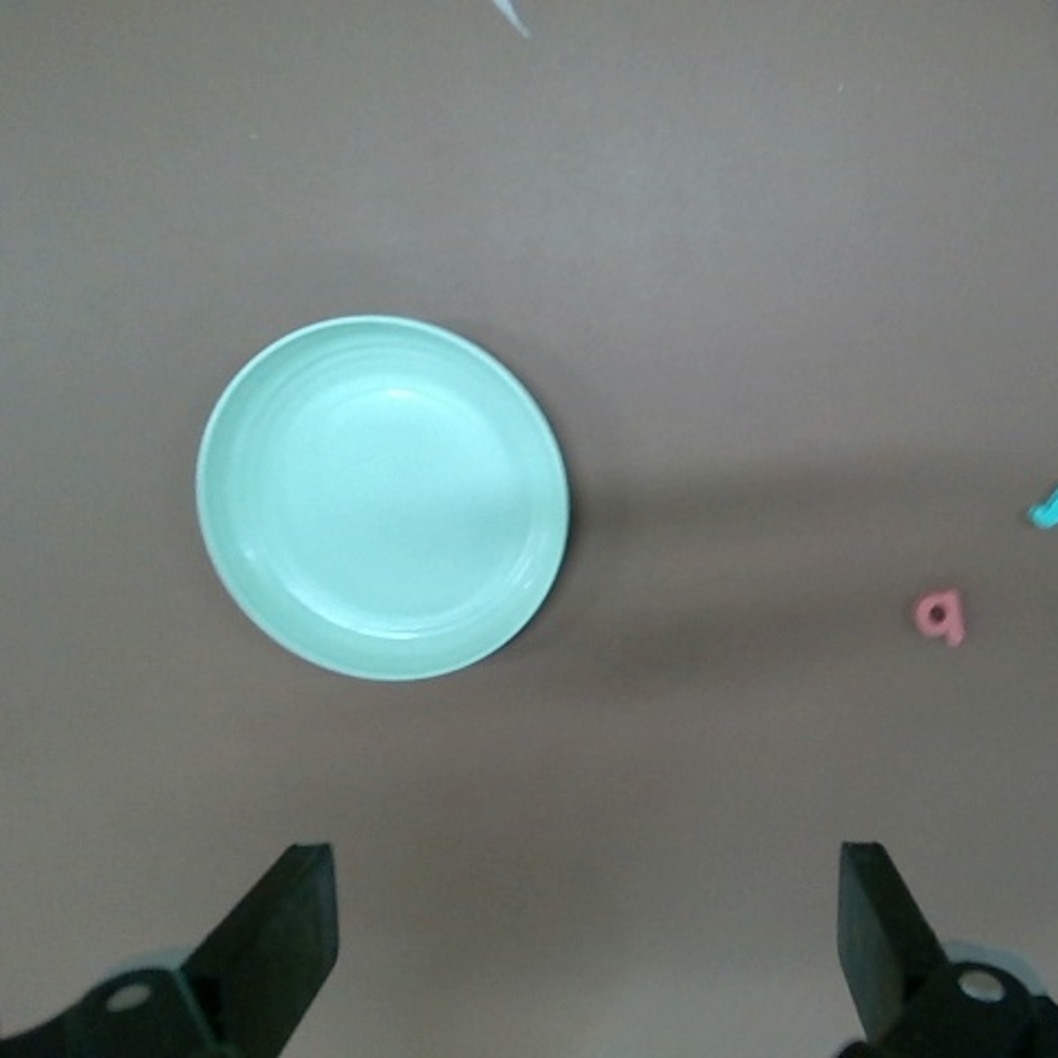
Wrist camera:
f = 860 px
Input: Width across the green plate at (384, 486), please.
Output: I'd put it at 19.8cm.
